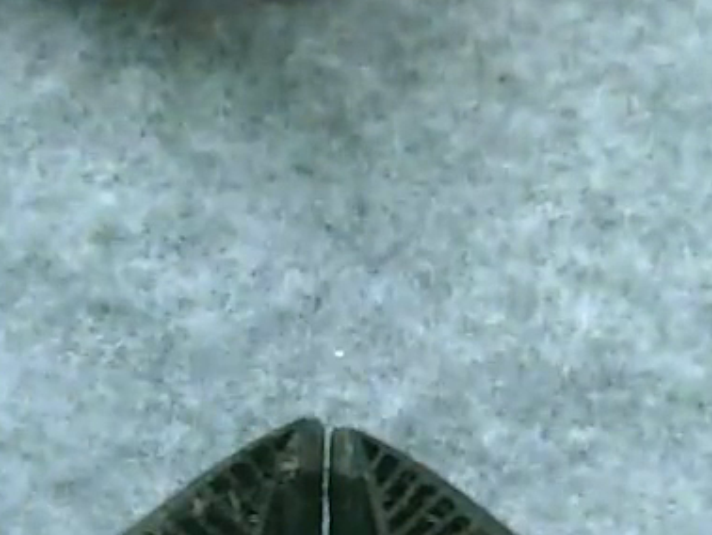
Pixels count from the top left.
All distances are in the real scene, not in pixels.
As the crow flies, the spot at pixel 230,340 to the spot at pixel 658,2 is 9.7 cm.
The camera sees the spot at pixel 17,140 at a depth of 15.7 cm.
Measured from the camera, the spot at pixel 658,2 is 15.1 cm away.
Taking depth into account, the spot at pixel 181,27 and the spot at pixel 437,191 are 5.7 cm apart.
